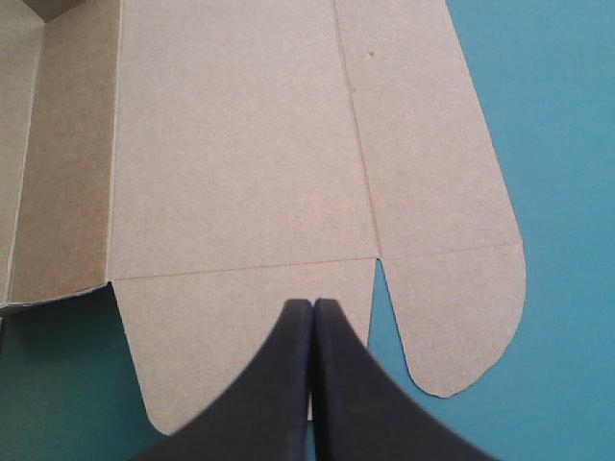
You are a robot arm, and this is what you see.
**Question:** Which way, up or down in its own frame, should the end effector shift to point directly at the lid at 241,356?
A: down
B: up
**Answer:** A: down

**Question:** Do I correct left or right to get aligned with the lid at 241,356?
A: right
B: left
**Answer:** B: left

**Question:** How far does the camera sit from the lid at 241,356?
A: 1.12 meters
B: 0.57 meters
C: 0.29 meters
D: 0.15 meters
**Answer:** C: 0.29 meters

